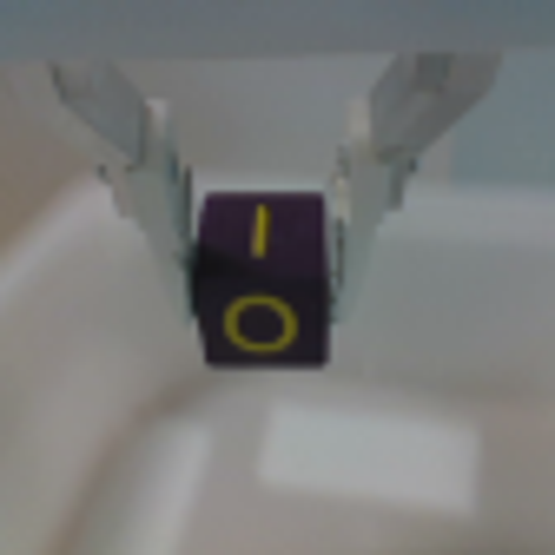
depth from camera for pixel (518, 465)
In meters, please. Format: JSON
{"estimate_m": 0.317}

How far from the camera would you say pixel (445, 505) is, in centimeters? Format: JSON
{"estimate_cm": 30.1}

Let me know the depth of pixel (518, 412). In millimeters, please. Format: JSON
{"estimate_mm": 339}

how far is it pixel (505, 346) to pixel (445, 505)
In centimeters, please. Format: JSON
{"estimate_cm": 8.0}

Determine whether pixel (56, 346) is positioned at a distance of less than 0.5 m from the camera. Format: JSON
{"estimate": true}

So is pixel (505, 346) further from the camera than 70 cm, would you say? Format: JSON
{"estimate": false}

